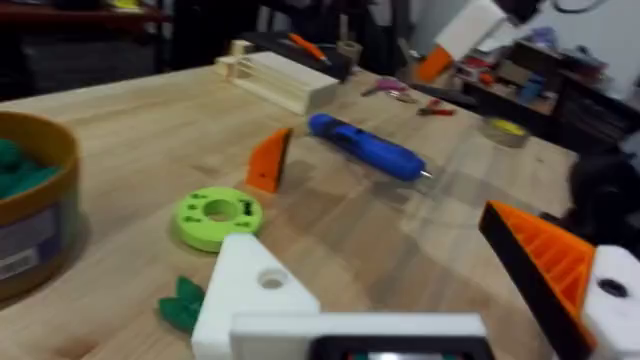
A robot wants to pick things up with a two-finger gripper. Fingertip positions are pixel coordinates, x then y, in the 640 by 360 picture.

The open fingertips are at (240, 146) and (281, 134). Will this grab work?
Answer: No

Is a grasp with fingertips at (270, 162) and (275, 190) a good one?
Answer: No

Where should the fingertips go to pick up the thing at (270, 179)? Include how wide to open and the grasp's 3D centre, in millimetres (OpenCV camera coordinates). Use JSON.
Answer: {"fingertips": [[246, 154], [297, 144]], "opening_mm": 75, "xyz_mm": [-53, -42, 441]}

